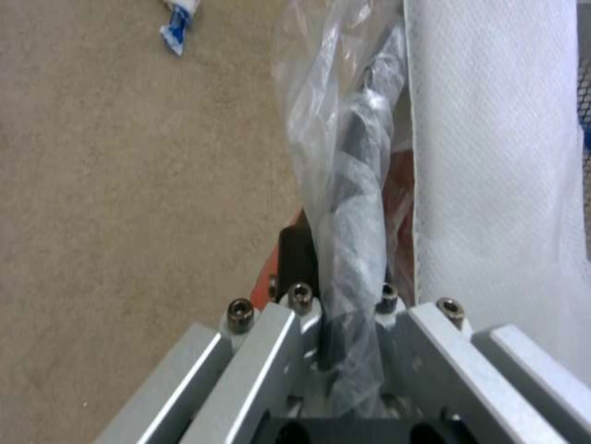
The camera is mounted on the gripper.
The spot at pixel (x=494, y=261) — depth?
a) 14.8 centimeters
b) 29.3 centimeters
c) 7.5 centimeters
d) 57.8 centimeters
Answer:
a)
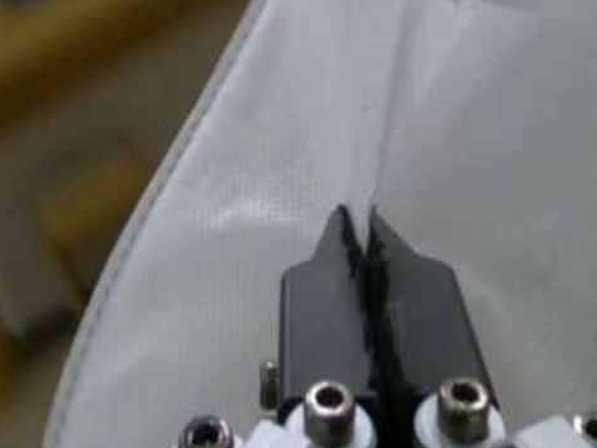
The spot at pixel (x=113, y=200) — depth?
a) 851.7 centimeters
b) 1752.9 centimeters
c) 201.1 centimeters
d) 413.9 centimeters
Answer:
c)
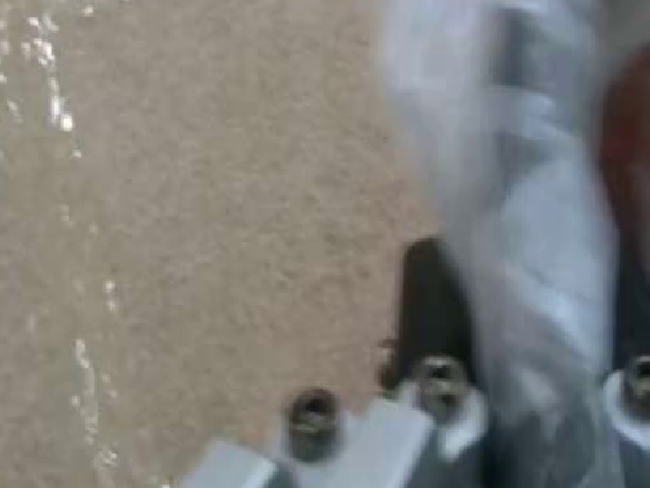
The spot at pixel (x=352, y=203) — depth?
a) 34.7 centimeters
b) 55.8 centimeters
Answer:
a)
